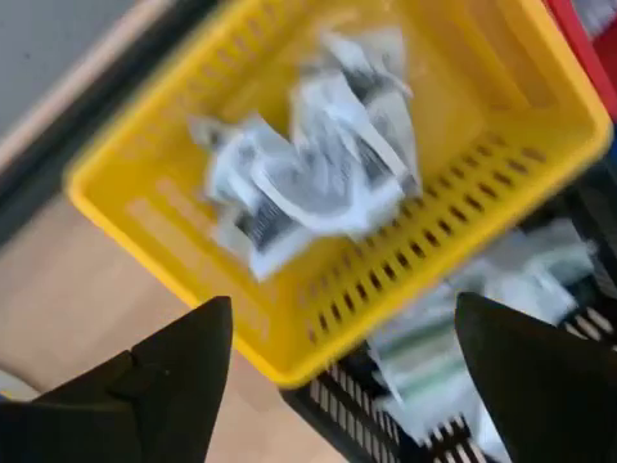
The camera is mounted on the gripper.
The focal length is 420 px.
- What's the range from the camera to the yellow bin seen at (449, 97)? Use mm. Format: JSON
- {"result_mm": 182}
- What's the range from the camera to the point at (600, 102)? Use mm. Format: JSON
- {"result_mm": 139}
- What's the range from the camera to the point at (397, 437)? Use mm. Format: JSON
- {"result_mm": 218}
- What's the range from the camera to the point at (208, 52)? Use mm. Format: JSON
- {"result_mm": 125}
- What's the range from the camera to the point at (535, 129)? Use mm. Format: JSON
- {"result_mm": 161}
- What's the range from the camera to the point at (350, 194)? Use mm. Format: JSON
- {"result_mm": 151}
